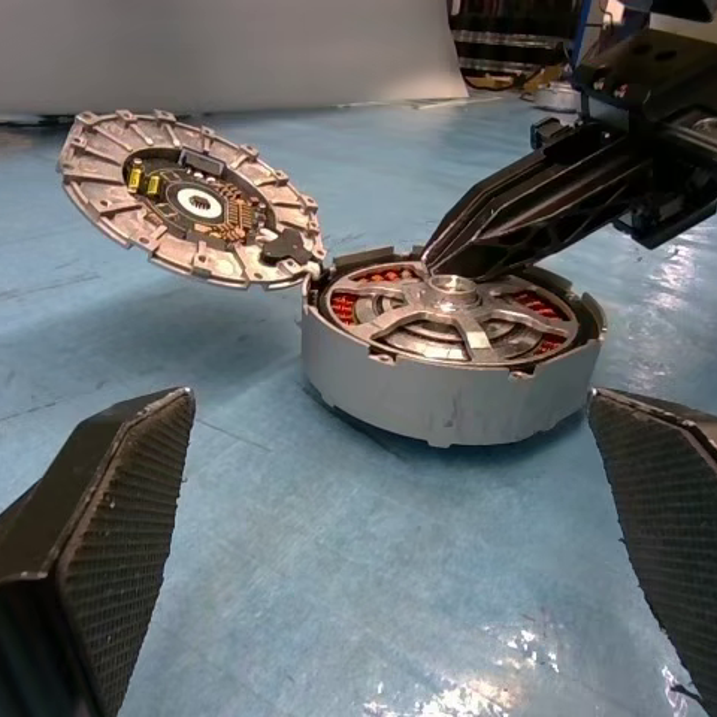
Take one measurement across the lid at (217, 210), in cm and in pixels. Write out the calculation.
Physical span ≈ 8.9 cm
Endpoints: (64, 145), (323, 256)
Span in the image = √((323 − 64)² + (256 − 145)²) = 282 px
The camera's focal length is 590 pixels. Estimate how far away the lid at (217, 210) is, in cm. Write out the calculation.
Depth = focal length × physical span ÷ span in the image = 590 × 8.9 ÷ 282 = 18.6 cm
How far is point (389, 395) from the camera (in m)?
0.16
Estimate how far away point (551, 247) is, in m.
0.19
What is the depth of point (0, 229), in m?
0.31
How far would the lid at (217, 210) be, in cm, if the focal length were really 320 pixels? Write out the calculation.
Depth = focal length × physical span ÷ span in the image = 320 × 8.9 ÷ 282 = 10.1 cm
